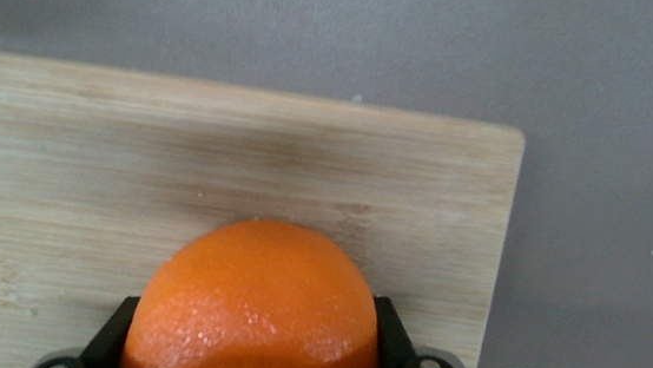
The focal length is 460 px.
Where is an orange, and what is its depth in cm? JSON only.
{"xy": [255, 323], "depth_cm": 11.5}
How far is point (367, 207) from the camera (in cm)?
16.3
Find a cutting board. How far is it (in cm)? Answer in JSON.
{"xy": [59, 177], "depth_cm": 15.9}
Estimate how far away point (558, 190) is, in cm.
17.8
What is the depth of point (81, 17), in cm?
16.6
